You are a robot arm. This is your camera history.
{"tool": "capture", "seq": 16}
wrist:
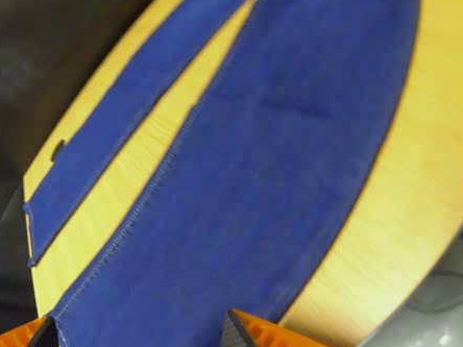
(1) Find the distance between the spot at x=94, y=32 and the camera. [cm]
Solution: Approximately 59.0 cm.
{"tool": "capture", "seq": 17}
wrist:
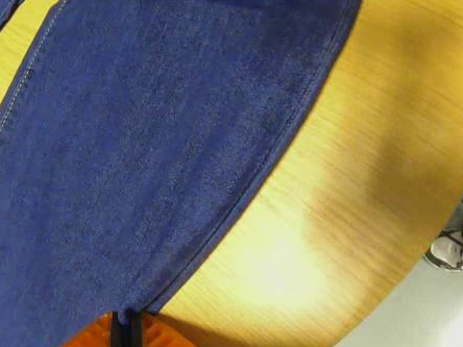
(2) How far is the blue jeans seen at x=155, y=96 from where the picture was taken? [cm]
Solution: Approximately 14.9 cm.
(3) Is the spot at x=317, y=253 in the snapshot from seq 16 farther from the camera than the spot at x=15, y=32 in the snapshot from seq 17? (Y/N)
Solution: N.
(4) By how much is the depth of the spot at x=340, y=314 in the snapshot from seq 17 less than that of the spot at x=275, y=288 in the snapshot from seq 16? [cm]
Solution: 8.5 cm.
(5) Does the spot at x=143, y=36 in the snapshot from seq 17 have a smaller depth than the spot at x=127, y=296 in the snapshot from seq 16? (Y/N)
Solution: Y.
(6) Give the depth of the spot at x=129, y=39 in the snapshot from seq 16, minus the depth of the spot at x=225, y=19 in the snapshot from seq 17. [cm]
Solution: 46.4 cm.
